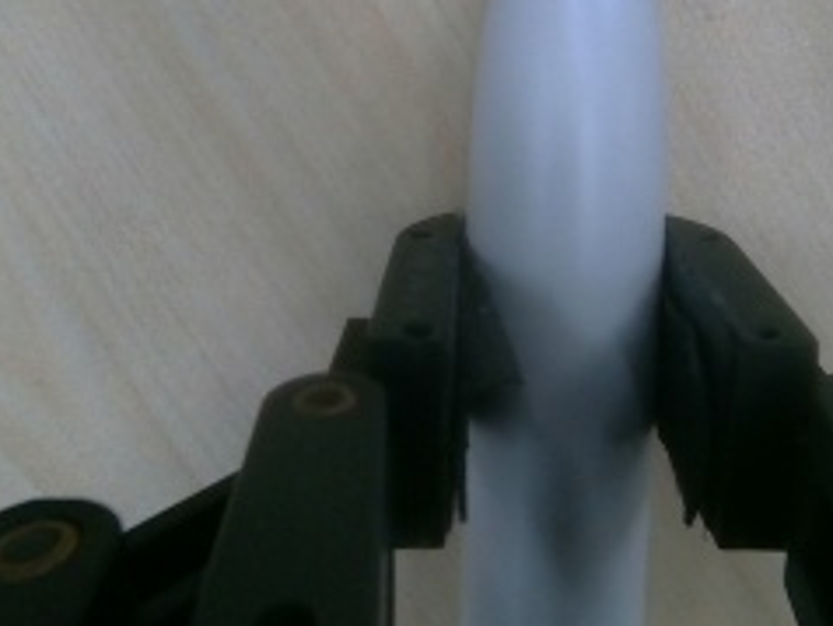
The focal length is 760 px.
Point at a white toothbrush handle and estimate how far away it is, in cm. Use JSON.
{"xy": [568, 155], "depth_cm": 8.0}
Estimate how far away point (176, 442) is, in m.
0.12
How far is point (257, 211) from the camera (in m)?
0.11
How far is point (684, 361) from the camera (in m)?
0.08
